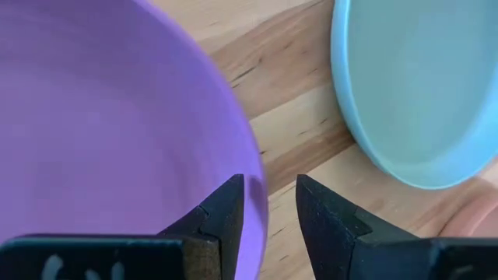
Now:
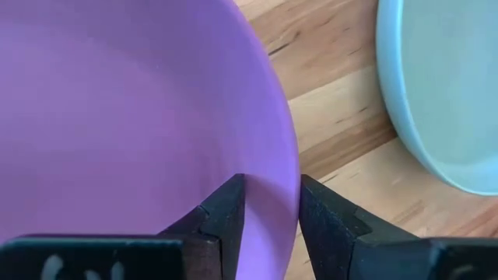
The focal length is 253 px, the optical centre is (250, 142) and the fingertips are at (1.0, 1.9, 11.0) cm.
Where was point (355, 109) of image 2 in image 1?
[316, 121]
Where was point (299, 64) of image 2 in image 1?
[264, 84]
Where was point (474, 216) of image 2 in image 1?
[427, 209]
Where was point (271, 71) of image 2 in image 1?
[231, 92]
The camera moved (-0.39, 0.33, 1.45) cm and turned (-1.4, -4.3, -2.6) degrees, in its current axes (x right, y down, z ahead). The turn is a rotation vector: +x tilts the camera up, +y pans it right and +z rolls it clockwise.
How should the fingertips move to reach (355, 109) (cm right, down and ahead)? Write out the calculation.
Match in image 1: (316, 121)
Lens distortion: small
Without the rotation = (316, 121) rotated by (1.4, 4.3, 2.6) degrees = (338, 118)
Parallax in x = 338 - 355 = -17 px
Pixels from centre = 338 - 250 = 88 px
Depth = (focal length * move right - pixels from centre * move ahead) / parallax = (253 * (-0.39) - 88 * 1.45) / (-17) = (-98.67 - 127.6) / (-17) = -226.27 / (-17) = 13.3 cm
Right of the camera = (x - centre x) * depth / focal length = (355 - 250) * 13.3 / 253 = 5.5 cm
Down from the camera = (y - centre y) * depth / focal length = (109 - 142) * 13.3 / 253 = -1.7 cm
From the fingertips = (right, down, depth) - fingertips = (5.5, -1.7, 13.3) - (1.0, 1.9, 11.0) = (4.5, -3.6, 2.3) cm
Between the fingers? no
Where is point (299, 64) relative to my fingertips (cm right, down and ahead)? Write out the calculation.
Match in image 1: (264, 84)
Lens distortion: small, but the parallax is too slight for a reliable depth
Depth by eye: about 11.6 cm
Right of the camera = (x - centre x) * depth / focal length = (299 - 250) * 11.6 / 253 = 2.2 cm
Down from the camera = (y - centre y) * depth / focal length = (64 - 142) * 11.6 / 253 = -3.6 cm
From the fingertips = (right, down, depth) - fingertips = (2.2, -3.6, 11.6) - (1.0, 1.9, 11.0) = (1.2, -5.5, 0.6) cm
Between the fingers? no
